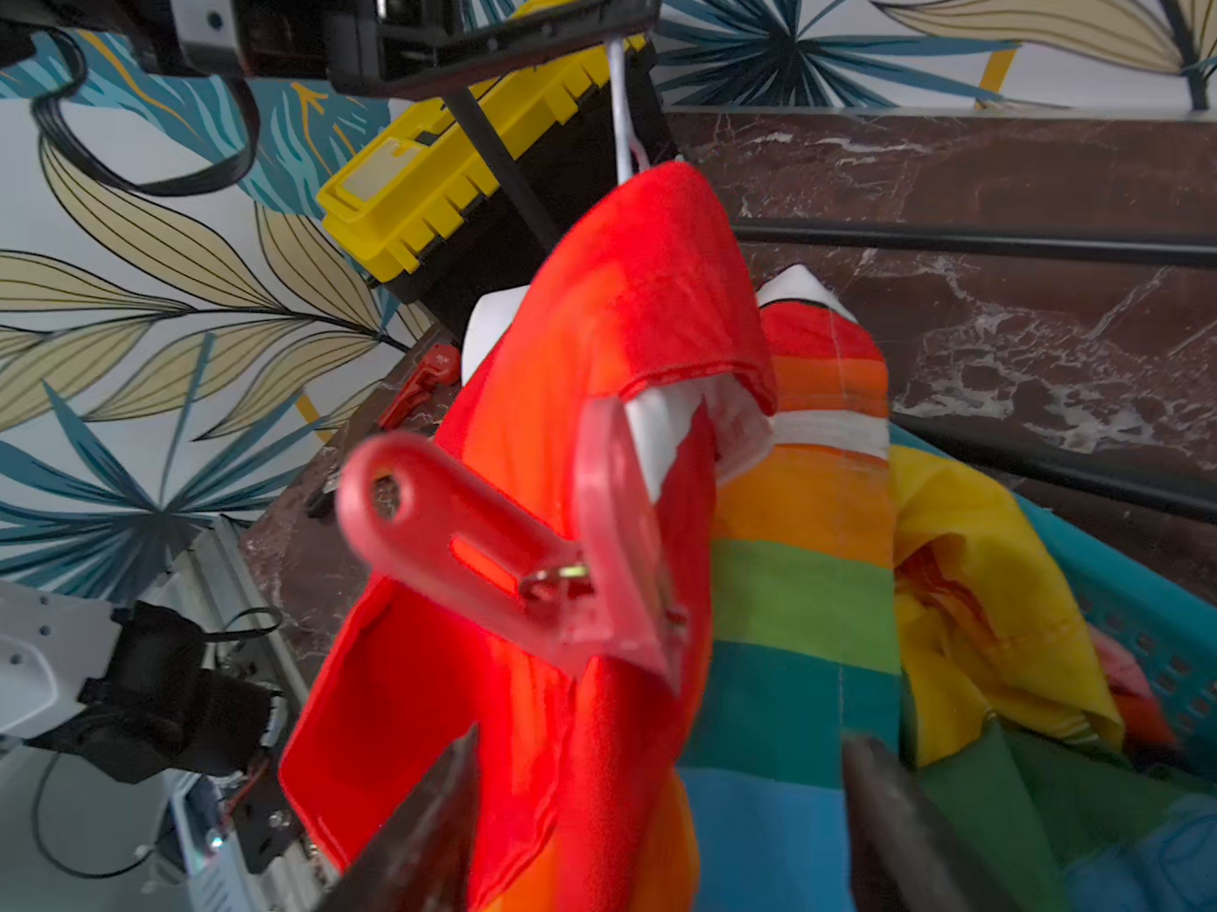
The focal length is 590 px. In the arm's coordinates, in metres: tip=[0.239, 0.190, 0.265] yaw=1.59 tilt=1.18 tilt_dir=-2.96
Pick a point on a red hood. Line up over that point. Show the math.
Red hood: pixel (633, 296)
Spot straight below the gripper: (860, 891)
Gap right in the picture ~ 0.008 m (measured in the arm's xy plane; from this camera angle, the point appears left of the landing spot)
Gap up in the picture ~ 0.066 m
Picture right, in the arm's axes = (cos(yaw), sin(yaw)) = (cos(1.59), sin(1.59)) = (-0.019, 1.000)
Picture up, in the arm's axes = (-sin(yaw), cos(yaw)) = (-1.000, -0.019)
Move = gap right * picture right + gap up * picture up = 0.008 * (-0.019, 1.000) + 0.066 * (-1.000, -0.019) = (-0.066, 0.007) m
Target = tip + move = (0.239, 0.190) + (-0.066, 0.007) = (0.173, 0.197) m
Length of the move = sqrt((-0.066)**2 + 0.007**2) = 0.066 m
Lined up before the move (within 0.02 m)? 0.066 >= 0.02, so no
